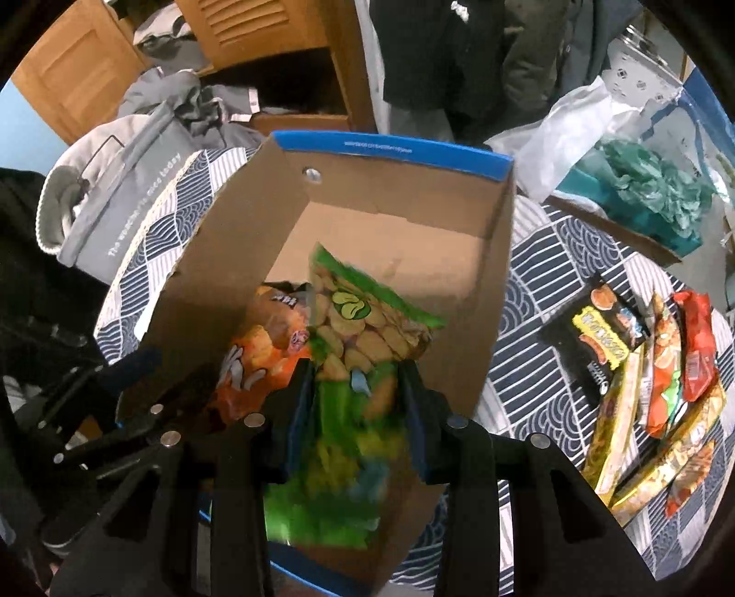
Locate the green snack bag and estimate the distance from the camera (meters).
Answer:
(362, 321), 0.122 meters

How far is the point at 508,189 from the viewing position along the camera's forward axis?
0.570ft

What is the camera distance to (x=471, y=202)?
0.735 feet

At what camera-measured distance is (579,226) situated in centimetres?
22.9

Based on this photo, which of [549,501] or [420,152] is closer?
[549,501]

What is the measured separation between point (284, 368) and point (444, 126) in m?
0.69

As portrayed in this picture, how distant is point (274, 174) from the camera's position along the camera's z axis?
0.26 m

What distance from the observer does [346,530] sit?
3.54 inches

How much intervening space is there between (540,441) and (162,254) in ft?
1.56

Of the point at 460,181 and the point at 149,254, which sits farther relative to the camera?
the point at 149,254

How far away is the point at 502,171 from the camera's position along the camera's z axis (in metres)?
0.18

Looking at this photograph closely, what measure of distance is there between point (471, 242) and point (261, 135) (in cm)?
77.2

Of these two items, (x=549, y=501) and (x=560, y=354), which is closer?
(x=549, y=501)

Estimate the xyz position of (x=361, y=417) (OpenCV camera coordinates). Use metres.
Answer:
(0.002, 0.048, 0.106)

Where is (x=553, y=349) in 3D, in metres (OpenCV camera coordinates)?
(0.176, 0.047, 0.205)

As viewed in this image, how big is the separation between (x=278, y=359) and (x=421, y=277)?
5.90 inches

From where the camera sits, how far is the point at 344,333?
0.386 ft

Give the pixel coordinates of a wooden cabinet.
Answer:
[257,41]

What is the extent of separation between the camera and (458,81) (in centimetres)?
34.5

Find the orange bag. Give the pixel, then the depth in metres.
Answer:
(261, 362), 0.200 metres
